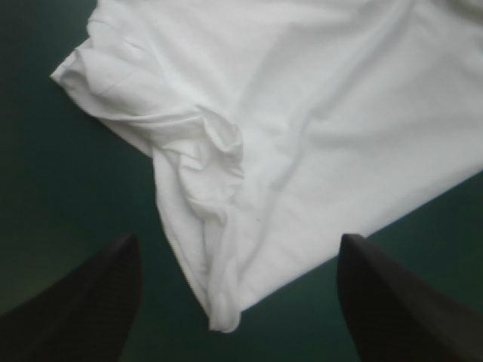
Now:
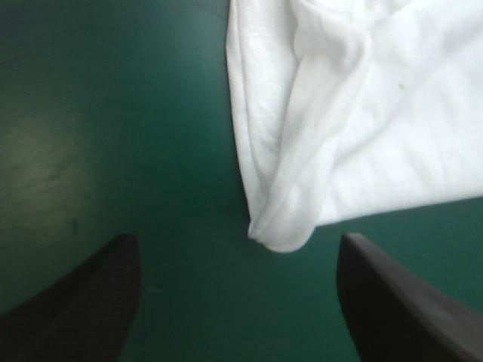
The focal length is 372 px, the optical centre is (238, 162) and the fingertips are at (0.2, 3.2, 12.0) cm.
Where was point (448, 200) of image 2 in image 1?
[314, 267]
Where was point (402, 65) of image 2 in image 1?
[253, 209]
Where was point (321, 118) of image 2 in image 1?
[219, 254]
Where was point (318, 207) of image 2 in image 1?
[236, 300]
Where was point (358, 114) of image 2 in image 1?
[242, 240]
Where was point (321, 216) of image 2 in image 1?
[245, 303]
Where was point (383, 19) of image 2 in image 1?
[235, 192]
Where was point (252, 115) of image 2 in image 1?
[188, 260]
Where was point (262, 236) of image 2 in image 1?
[216, 327]
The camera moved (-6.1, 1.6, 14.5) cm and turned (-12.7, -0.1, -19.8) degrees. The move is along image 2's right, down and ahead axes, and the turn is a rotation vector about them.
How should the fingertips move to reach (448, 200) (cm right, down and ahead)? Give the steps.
In image 1: (314, 267)
Lens distortion: small
Without the rotation = (314, 267) rotated by (12.7, 0.1, 19.8) degrees = (287, 202)
Parallax in x = 287 - 448 = -161 px
Pixels from centre = 287 - 238 = 49 px
Depth = (focal length · move right - pixels from centre · move ahead) / parallax = (372 · (-6.1) - 49 · 14.5) / (-161) = (-2269.2 - 710.5) / (-161) = -2979.7 / (-161) = 18.5 cm
Right of the camera = (x - centre x) · depth / focal length = (448 - 238) · 18.5 / 372 = 10.4 cm
Down from the camera = (y - centre y) · depth / focal length = (200 - 162) · 18.5 / 372 = 1.9 cm
Offset = (right, down, depth) - fingertips = (10.4, 1.9, 18.5) - (0.2, 3.2, 12.0) = (10.2, -1.3, 6.5) cm
If I closed now, would that point be between the fingertips? no
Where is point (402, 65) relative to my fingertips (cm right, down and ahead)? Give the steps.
In image 1: (253, 209)
Lens distortion: small
Without the rotation = (253, 209) rotated by (12.7, 0.1, 19.8) degrees = (251, 130)
Parallax in x = 251 - 402 = -151 px
Pixels from centre = 251 - 238 = 13 px
Depth = (focal length · move right - pixels from centre · move ahead) / parallax = (372 · (-6.1) - 13 · 14.5) / (-151) = (-2269.2 - 188.5) / (-151) = -2457.7 / (-151) = 16.3 cm
Right of the camera = (x - centre x) · depth / focal length = (402 - 238) · 16.3 / 372 = 7.2 cm
Down from the camera = (y - centre y) · depth / focal length = (65 - 162) · 16.3 / 372 = -4.3 cm
Offset = (right, down, depth) - fingertips = (7.2, -4.3, 16.3) - (0.2, 3.2, 12.0) = (7.0, -7.5, 4.3) cm
If I closed now, would that point be between the fingertips? no
